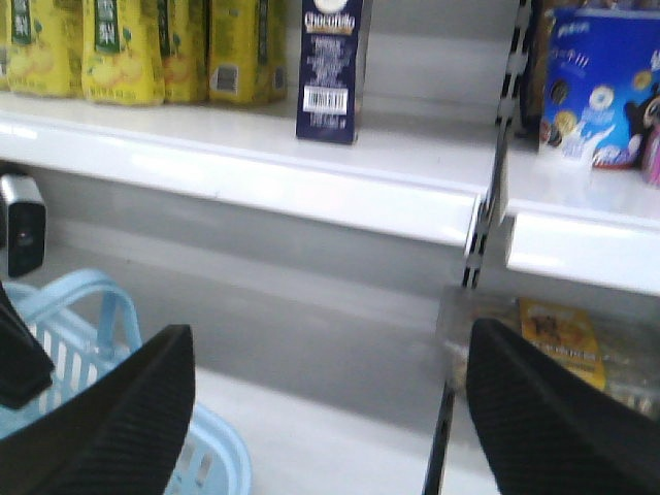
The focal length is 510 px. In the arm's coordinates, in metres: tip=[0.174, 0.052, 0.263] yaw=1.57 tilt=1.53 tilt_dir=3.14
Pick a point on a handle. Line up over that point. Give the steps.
Handle: pixel (84, 283)
Where the gripper would land: below the picture
Gap right in the picture ≈ -0.144 m
Gap up in the picture ≈ 0.183 m
Picture right, in the arm's axes = (cos(yaw), sin(yaw)) = (cos(1.57), sin(1.57)) = (0.001, 1.000)
Picture up, in the arm's axes = (-sin(yaw), cos(yaw)) = (-1.000, 0.001)
Move = gap right × picture right + gap up × picture up = -0.144 × (0.001, 1.000) + 0.183 × (-1.000, 0.001) = (-0.183, -0.144) m
Goal = tip + move = (0.174, 0.052) + (-0.183, -0.144) = (-0.009, -0.092) m
Distance to move = √((-0.183)² + (-0.144)²) = 0.233 m
Already lined up (within 0.02 m)? 0.233 ≥ 0.02, so no
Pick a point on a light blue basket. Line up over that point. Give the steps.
Light blue basket: pixel (213, 466)
Where the gripper would land: below the picture
Gap right in the picture ≈ -0.058 m
Gap up in the picture ≈ 0.164 m
Picture right, in the arm's axes = (cos(yaw), sin(yaw)) = (cos(1.57), sin(1.57)) = (0.001, 1.000)
Picture up, in the arm's axes = (-sin(yaw), cos(yaw)) = (-1.000, 0.001)
Move = gap right × picture right + gap up × picture up = -0.058 × (0.001, 1.000) + 0.164 × (-1.000, 0.001) = (-0.164, -0.058) m
Goal = tip + move = (0.174, 0.052) + (-0.164, -0.058) = (0.010, -0.006) m
Distance to move = √((-0.164)² + (-0.058)²) = 0.174 m
Already lined up (within 0.02 m)? 0.174 ≥ 0.02, so no
